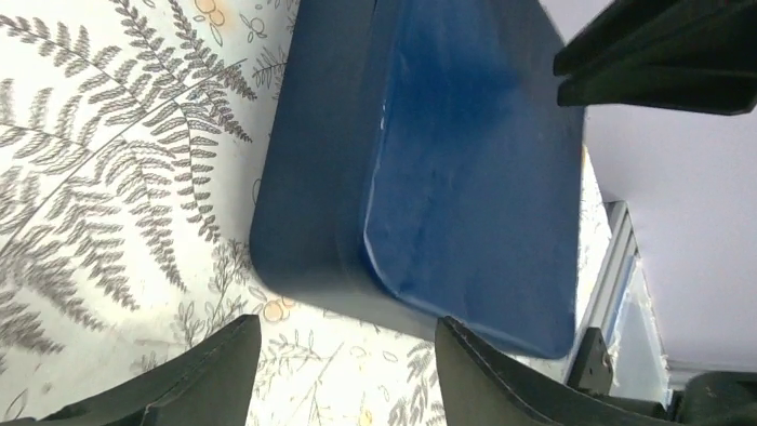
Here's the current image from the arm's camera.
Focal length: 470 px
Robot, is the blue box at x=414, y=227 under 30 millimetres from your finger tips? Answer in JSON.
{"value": false}
